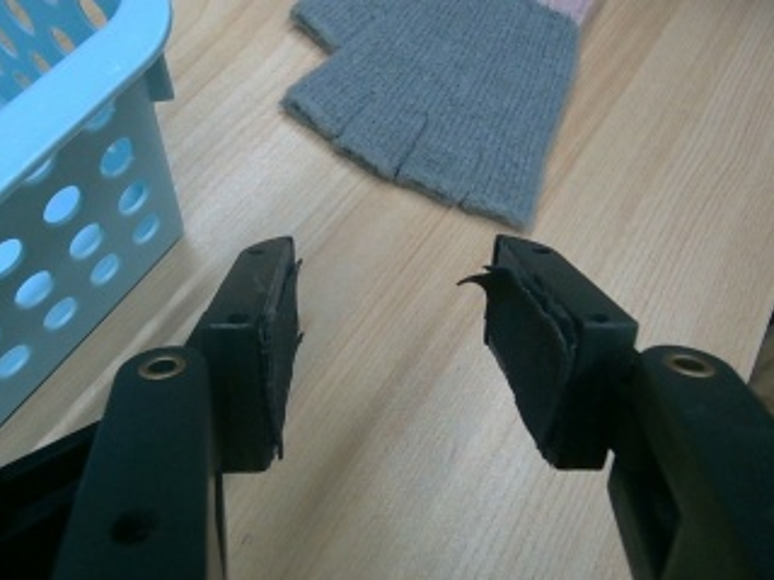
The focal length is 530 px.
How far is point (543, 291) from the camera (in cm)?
8.7
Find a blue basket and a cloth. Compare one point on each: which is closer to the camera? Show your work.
Blue basket: at (13, 223), depth ≈ 9.7 cm
Cloth: at (434, 97), depth ≈ 19.0 cm
Comparison: 9.7 < 19.0
Answer: blue basket
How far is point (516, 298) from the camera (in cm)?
9.5
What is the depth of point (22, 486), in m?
0.07
